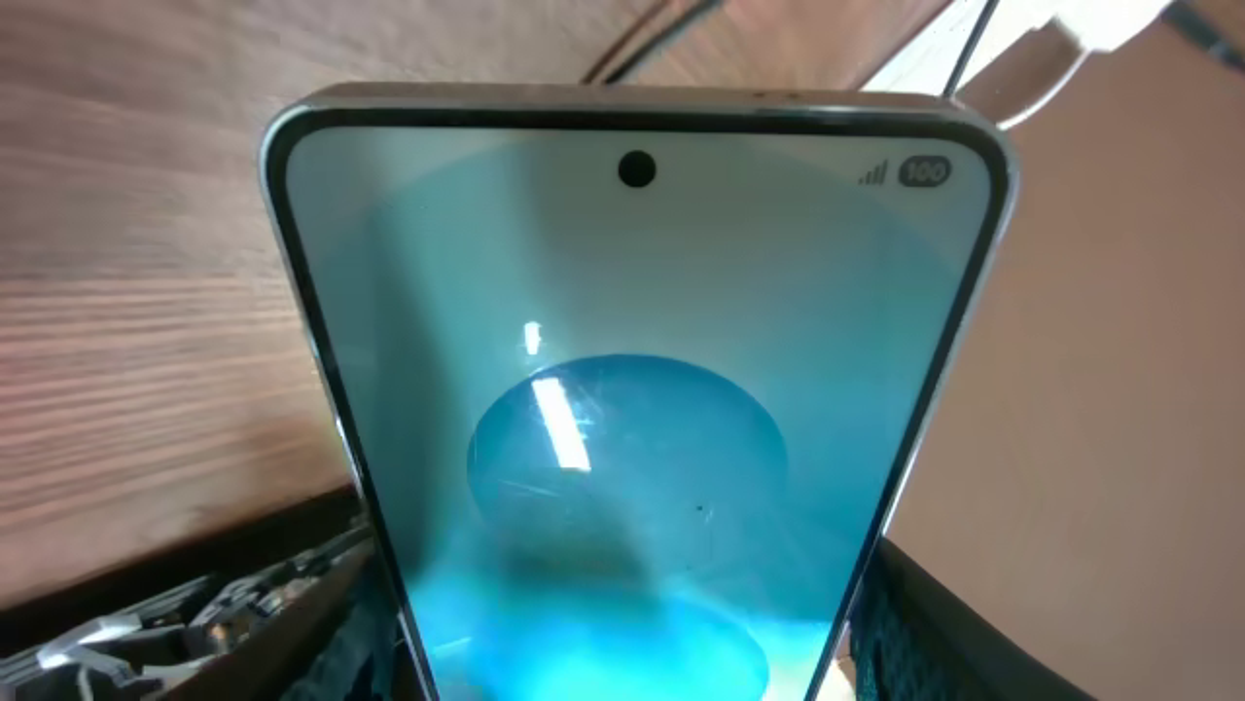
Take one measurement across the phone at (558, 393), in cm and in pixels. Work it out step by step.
Actual size ≈ 7.0 cm
Endpoints: (329, 393), (934, 393)
Size in pixels = 934 - 329 = 605 px
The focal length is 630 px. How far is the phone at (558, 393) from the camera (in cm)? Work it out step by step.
Distance from the camera = focal length · actual size / size in pixels = 630 · 7.0 / 605 = 7.3 cm
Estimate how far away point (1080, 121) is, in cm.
62.0
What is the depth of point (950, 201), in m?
0.061
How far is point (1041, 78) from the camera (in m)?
0.541
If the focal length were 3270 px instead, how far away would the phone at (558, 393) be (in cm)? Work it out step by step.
Distance from the camera = focal length · actual size / size in pixels = 3270 · 7.0 / 605 = 37.8 cm
